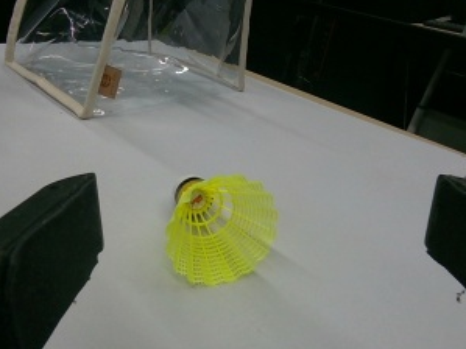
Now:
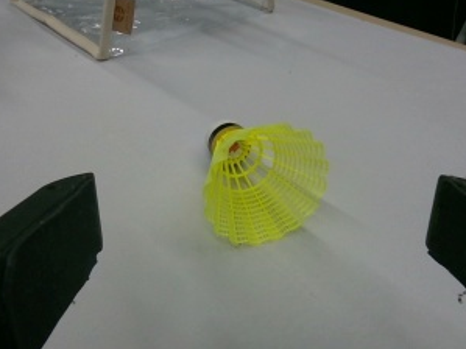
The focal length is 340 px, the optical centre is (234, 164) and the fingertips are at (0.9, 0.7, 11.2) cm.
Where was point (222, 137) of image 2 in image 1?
[187, 189]
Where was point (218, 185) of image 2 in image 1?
[181, 228]
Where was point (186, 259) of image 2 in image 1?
[145, 295]
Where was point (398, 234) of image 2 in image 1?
[341, 281]
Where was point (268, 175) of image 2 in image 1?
[227, 224]
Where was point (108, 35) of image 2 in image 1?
[93, 97]
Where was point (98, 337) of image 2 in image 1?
out of view
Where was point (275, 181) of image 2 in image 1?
[232, 230]
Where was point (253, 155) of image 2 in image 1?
[214, 206]
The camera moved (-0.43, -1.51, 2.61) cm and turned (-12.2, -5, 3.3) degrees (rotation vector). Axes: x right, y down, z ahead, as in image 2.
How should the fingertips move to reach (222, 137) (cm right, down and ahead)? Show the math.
In image 1: (187, 189)
Lens distortion: small
Corrected for the turn = (187, 189) rotated by (12.2, 5, -3.3) degrees = (216, 118)
Disparity in y = 118 - 137 = -19 px
Pixels from centre = 118 - 164 = -46 px
Depth = (focal length × move down - pixels from centre × move ahead) / disparity = (340 × (-1.51) - (-46) × 2.61) / (-19) = (-513.4 - (-120.06)) / (-19) = -393.34 / (-19) = 20.7 cm
Right of the camera = (x - centre x) × depth / focal length = (222 - 234) × 20.7 / 340 = -0.7 cm
Down from the camera = (y - centre y) × depth / focal length = (137 - 164) × 20.7 / 340 = -1.6 cm
From the fingertips = (right, down, depth) - fingertips = (-0.7, -1.6, 20.7) - (0.9, 0.7, 11.2) = (-1.6, -2.3, 9.5) cm
Is that point where the fingertips would close? no
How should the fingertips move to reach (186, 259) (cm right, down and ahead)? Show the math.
In image 1: (145, 295)
Lens distortion: small
Corrected for the turn = (145, 295) rotated by (12.2, 5, -3.3) degrees = (185, 219)
Disparity in y = 219 - 259 = -40 px
Pixels from centre = 219 - 164 = 55 px
Depth = (focal length × move down - pixels from centre × move ahead) / disparity = (340 × (-1.51) - 55 × 2.61) / (-40) = (-513.4 - 143.55) / (-40) = -656.95 / (-40) = 16.4 cm
Right of the camera = (x - centre x) × depth / focal length = (186 - 234) × 16.4 / 340 = -2.3 cm
Down from the camera = (y - centre y) × depth / focal length = (259 - 164) × 16.4 / 340 = 4.6 cm
From the fingertips = (right, down, depth) - fingertips = (-2.3, 4.6, 16.4) - (0.9, 0.7, 11.2) = (-3.2, 3.9, 5.2) cm
Is that point where the fingertips would close? no
